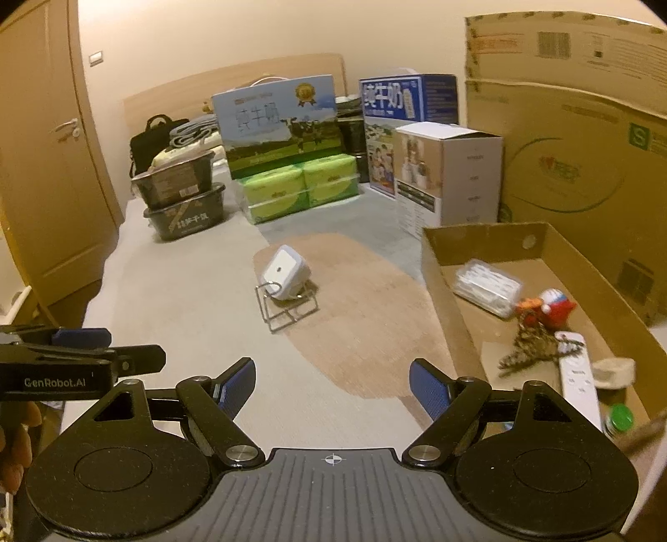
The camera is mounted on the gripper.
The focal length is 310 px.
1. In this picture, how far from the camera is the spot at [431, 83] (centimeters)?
Estimated at 43.6 centimeters.
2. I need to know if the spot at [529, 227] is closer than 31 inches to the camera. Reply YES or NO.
YES
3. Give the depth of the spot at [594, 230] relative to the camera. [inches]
Looks like 12.0 inches.
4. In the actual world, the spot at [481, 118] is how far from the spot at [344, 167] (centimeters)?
Just about 32.4 centimeters.
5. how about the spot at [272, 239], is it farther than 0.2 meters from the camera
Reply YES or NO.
YES
